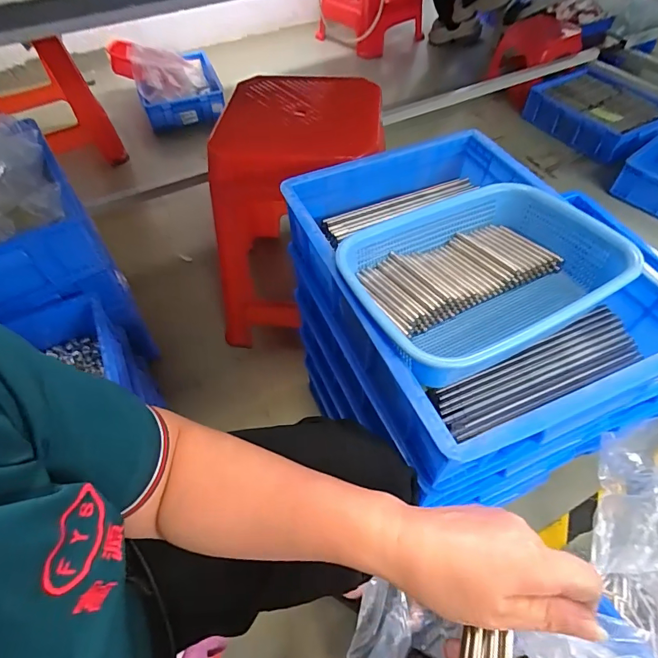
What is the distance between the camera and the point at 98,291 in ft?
2.342

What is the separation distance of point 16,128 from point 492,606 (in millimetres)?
987

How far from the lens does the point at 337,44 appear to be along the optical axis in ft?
6.402

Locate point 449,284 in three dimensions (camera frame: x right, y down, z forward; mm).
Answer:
(141, -52, 494)

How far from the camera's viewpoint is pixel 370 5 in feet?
6.697

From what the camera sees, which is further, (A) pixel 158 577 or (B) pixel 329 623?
(B) pixel 329 623

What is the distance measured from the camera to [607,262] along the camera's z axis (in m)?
0.469

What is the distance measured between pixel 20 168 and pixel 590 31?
2255mm

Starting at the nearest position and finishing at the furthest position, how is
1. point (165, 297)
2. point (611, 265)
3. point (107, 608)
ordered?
point (107, 608) → point (611, 265) → point (165, 297)

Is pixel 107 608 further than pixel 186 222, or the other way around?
pixel 186 222

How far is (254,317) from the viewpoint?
903 mm

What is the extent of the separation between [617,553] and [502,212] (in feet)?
1.973

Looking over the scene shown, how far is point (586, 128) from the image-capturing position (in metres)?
1.441

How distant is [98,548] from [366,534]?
0.154 m

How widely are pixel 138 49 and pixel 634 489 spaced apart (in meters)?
1.786

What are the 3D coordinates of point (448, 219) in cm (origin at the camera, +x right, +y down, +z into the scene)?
(15.1, -13.8, 53.3)

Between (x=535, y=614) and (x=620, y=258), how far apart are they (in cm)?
37.7

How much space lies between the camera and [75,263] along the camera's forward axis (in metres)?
0.692

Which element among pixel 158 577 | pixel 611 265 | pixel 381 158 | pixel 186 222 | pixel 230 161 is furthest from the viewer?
pixel 186 222

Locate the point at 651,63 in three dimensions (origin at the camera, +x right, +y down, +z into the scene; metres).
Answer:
(1.338, -1.104, 1.773)

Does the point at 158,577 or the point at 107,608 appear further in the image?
the point at 158,577

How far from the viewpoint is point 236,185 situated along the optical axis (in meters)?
0.709

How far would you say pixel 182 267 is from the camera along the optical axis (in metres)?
1.156
